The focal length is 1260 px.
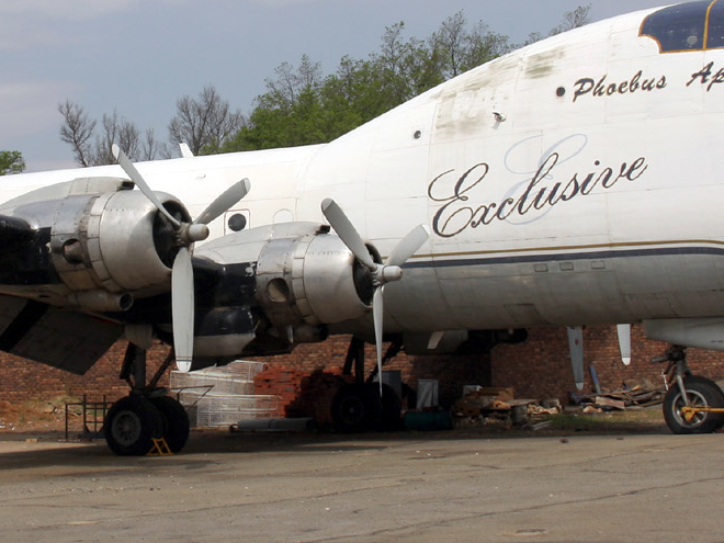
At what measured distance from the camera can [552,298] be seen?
637 inches

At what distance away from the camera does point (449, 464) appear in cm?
1350

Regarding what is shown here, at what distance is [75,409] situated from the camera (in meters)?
25.3

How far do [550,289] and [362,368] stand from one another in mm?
6348

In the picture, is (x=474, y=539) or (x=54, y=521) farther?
(x=54, y=521)

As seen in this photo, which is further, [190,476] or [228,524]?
[190,476]

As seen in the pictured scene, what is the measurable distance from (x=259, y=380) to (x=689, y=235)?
34.3 feet

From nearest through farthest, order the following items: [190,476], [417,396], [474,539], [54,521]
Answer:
[474,539], [54,521], [190,476], [417,396]

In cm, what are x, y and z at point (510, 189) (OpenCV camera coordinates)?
(185, -105, 1620)

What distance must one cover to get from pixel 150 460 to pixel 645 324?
6.44 m

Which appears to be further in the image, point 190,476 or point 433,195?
point 433,195

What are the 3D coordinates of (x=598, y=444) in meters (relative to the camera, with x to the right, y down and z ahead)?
(2.73, 2.02, 15.32)

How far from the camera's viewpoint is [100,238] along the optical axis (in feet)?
46.5

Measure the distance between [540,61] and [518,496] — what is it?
26.0 feet

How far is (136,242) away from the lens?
46.4ft

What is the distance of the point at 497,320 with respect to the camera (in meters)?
16.9

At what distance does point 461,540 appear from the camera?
26.4 ft

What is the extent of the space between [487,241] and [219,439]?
6.68 meters

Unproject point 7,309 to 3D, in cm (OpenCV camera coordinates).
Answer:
(-464, 51, 1611)

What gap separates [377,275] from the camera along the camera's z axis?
50.3 ft

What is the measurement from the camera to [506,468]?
12.7 m

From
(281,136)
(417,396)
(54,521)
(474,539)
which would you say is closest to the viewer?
(474,539)

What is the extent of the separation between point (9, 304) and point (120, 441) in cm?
230
